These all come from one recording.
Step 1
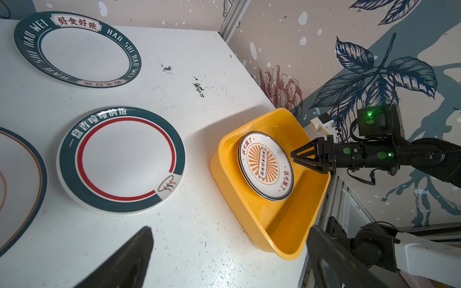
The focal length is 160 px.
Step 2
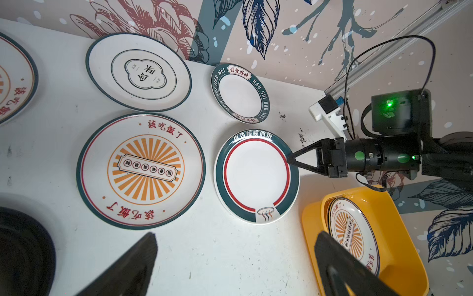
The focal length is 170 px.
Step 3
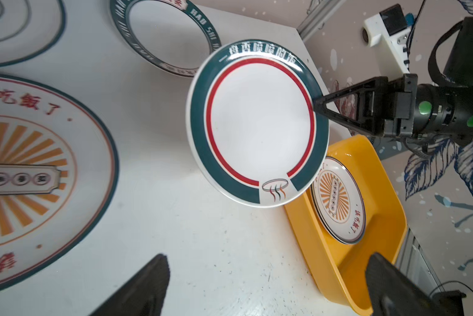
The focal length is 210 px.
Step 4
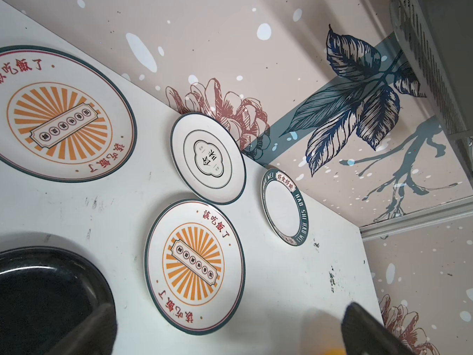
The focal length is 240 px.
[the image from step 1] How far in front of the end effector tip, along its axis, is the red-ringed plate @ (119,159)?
172 mm.
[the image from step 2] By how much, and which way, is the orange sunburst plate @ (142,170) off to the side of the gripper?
Left: 148 mm.
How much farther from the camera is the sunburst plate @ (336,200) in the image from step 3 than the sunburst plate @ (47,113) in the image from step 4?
172 mm.
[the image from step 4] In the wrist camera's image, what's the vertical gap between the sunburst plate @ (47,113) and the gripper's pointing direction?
Up: 23 mm.
